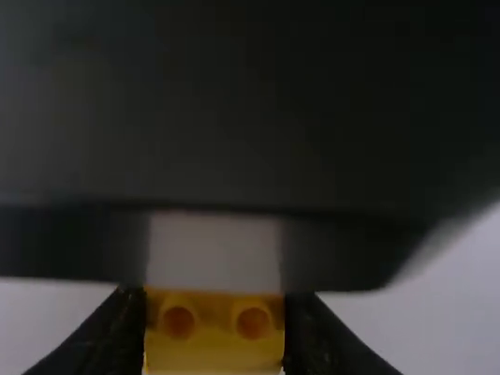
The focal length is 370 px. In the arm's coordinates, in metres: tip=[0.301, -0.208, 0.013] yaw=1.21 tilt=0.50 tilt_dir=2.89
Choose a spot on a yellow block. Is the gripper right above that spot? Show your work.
Yellow block: at (220, 335)
Going straight down, the gripper lands at: (210, 292)
Gap right in the picture ≈ 0.003 m
Gap up in the picture ≈ -0.005 m
Picture right, in the arm's axes = (cos(yaw), sin(yaw)) = (cos(1.21), sin(1.21)) = (0.353, 0.936)
Picture up, in the arm's axes = (-sin(yaw), cos(yaw)) = (-0.936, 0.353)
Move = gap right × picture right + gap up × picture up = 0.003 × (0.353, 0.936) + (-0.005) × (-0.936, 0.353) = (0.006, 0.001) m
Goal = tip + move = (0.301, -0.208) + (0.006, 0.001) = (0.307, -0.207) m
Length of the move = √(0.006² + 0.001²) = 0.006 m
Lined up (within 0.02 m)? 0.006 < 0.02, so yes
